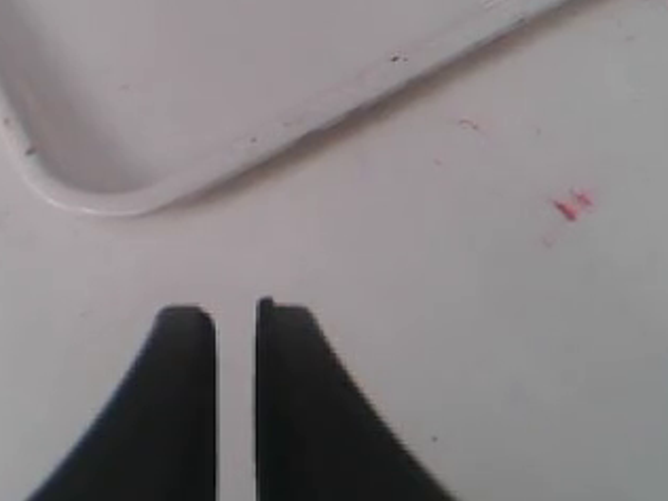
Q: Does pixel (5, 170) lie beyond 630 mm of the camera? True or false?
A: false
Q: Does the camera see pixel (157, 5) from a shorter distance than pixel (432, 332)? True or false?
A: false
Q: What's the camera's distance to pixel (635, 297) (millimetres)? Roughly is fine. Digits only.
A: 320
